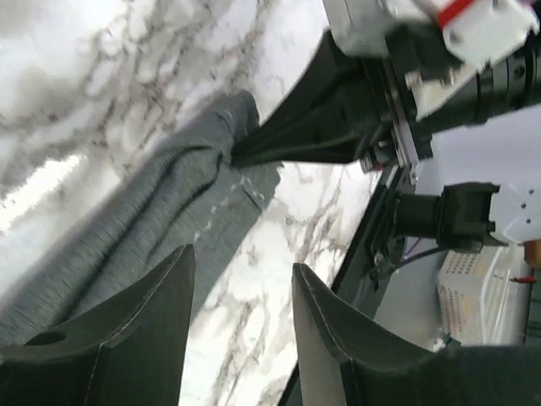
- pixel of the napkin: x=157, y=220
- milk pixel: milk not visible
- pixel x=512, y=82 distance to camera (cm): 20.1
